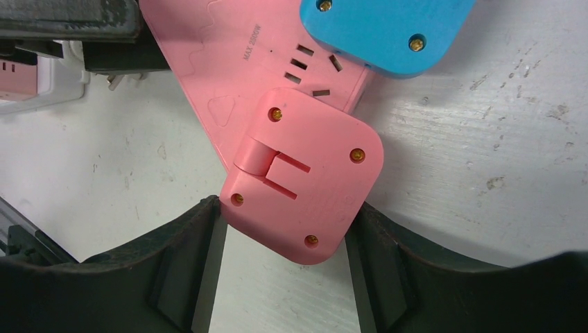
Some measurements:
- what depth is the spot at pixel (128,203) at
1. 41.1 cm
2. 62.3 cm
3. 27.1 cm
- 3
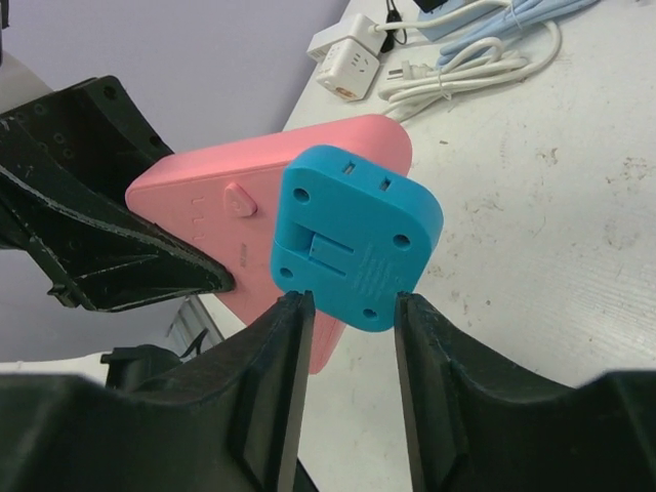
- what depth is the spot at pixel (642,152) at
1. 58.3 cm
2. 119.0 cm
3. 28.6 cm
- 3
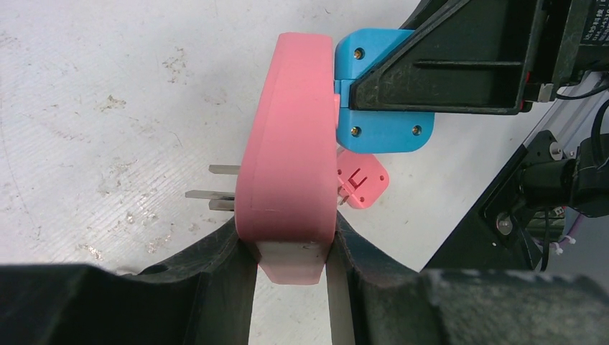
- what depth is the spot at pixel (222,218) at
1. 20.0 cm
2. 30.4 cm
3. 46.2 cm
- 2
